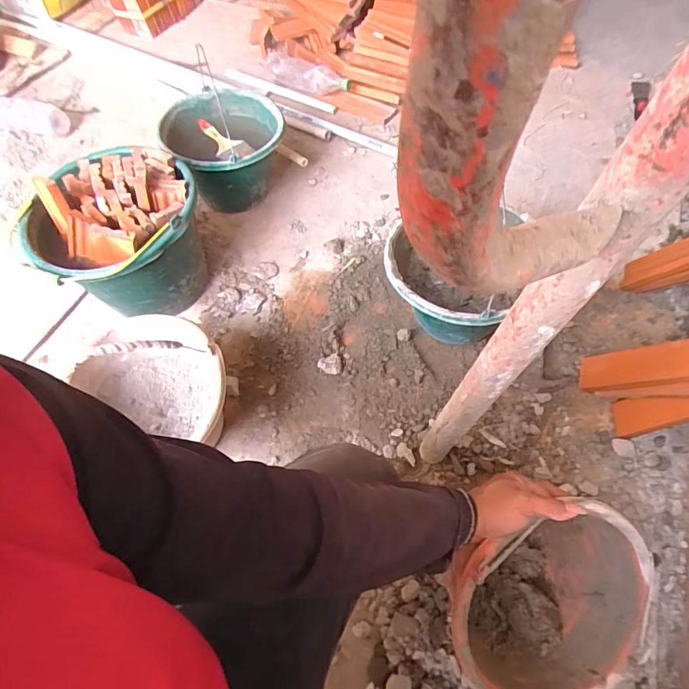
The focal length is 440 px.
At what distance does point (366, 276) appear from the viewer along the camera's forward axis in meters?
0.96

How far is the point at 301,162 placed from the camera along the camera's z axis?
1.09 meters

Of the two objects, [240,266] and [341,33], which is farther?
[341,33]

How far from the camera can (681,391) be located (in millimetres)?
665

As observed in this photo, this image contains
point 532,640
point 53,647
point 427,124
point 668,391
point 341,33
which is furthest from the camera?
point 341,33

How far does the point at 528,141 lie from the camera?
3.928 ft

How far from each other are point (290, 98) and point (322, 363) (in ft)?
2.84

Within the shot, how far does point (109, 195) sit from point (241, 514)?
66.9 centimetres

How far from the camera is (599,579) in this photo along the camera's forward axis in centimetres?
57.4

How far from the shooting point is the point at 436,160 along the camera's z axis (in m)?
0.09

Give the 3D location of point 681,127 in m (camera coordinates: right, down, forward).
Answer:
(0.153, -0.098, 0.202)

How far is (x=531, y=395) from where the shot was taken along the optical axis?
2.597 ft

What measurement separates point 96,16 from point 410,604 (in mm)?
2022

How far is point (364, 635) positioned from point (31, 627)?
56.6 cm

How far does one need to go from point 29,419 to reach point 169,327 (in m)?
0.52

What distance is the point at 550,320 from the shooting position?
0.34 meters

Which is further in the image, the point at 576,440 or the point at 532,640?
the point at 576,440

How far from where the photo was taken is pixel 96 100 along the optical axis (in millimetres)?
1321

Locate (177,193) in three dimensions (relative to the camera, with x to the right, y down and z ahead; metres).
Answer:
(-0.290, -0.262, 0.771)

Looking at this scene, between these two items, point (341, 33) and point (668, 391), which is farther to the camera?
point (341, 33)

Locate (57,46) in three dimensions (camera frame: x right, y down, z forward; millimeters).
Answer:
(-924, -959, 1431)

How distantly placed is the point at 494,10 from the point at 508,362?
1.226 feet

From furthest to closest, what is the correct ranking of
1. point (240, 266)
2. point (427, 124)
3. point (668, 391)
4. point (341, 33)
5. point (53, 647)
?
point (341, 33)
point (240, 266)
point (668, 391)
point (53, 647)
point (427, 124)
